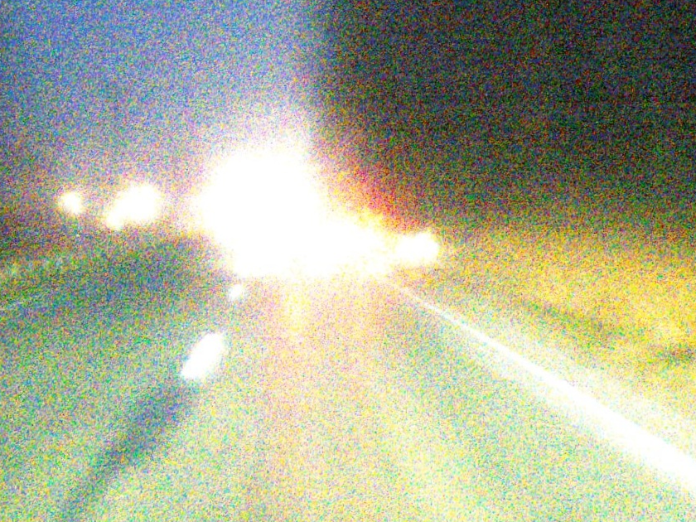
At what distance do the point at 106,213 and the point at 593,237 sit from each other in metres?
38.6

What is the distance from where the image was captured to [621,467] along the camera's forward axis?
343 inches

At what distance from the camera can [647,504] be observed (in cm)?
775

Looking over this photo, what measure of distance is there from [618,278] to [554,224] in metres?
12.4

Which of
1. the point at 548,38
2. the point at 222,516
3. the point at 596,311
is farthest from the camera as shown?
the point at 548,38

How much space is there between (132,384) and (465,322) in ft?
25.9

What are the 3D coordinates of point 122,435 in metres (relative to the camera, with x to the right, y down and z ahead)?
(-1.67, 1.23, 9.95)

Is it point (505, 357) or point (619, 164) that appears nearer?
point (505, 357)

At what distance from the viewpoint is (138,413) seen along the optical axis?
1124cm

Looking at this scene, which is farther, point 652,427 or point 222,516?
point 652,427

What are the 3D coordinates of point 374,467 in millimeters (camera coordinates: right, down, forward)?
(174, 1267, 8662)

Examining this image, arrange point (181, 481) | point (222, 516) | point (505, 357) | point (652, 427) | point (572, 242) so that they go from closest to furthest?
point (222, 516) < point (181, 481) < point (652, 427) < point (505, 357) < point (572, 242)

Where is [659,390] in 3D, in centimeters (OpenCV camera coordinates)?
(262, 104, 1129)

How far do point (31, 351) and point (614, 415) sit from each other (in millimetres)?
7827

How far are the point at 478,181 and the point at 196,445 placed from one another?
41.2m

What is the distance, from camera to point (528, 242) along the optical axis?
106 ft

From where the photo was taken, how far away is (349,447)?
9404mm

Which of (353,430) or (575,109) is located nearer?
(353,430)

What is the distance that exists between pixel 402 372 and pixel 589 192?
59.5ft

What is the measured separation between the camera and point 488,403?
11.9 meters

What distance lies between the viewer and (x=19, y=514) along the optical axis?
7336 millimetres

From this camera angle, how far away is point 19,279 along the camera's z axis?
2834 centimetres

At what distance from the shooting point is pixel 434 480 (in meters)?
8.31
